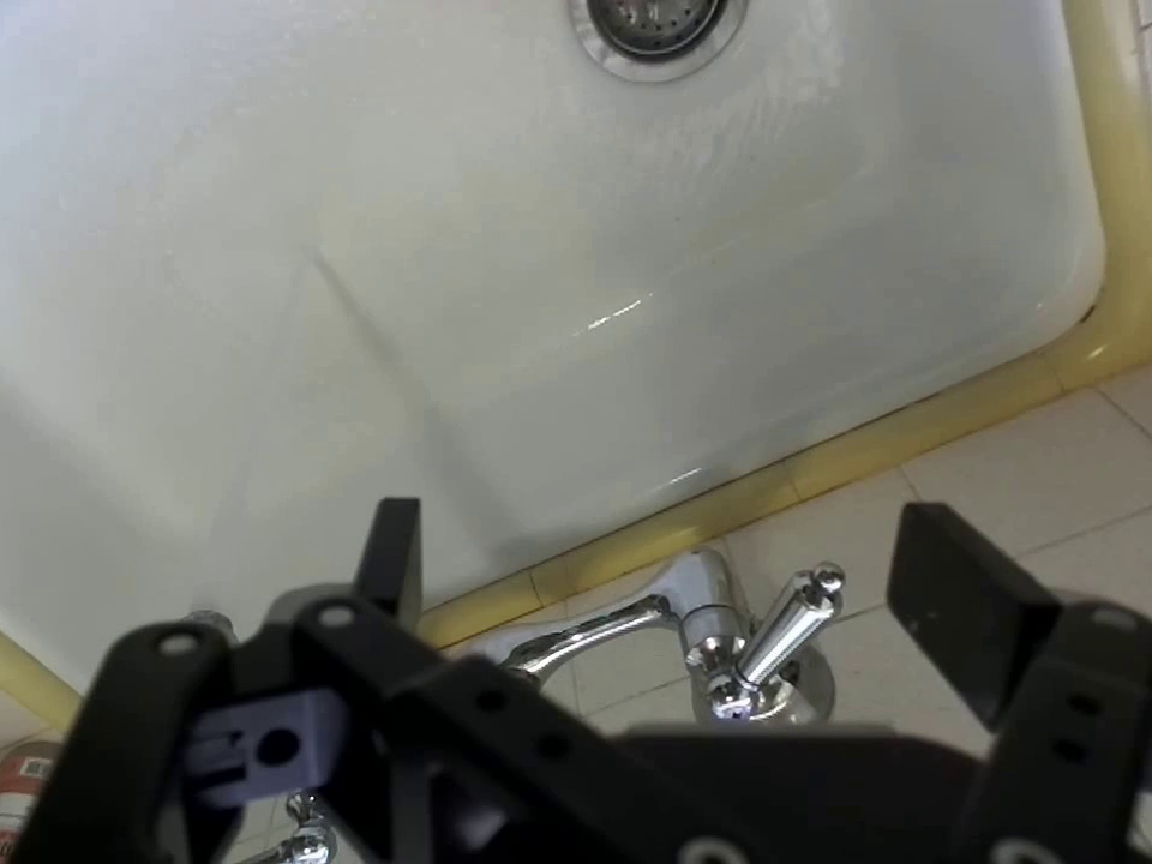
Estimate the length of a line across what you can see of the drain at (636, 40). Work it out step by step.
Actual size ≈ 9.2 cm
Edge pixels: (581, 40), (729, 40)
Size in the image = 729 - 581 = 148 px
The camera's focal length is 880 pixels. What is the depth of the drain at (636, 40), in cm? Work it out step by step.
Depth = focal length · actual size / size in the image = 880 · 9.2 / 148 = 54.7 cm
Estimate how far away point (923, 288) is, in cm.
53.1
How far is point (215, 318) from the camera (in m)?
0.64
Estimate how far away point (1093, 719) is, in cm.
8.9
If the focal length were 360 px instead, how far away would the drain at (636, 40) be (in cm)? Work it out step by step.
Depth = focal length · actual size / size in the image = 360 · 9.2 / 148 = 22.4 cm
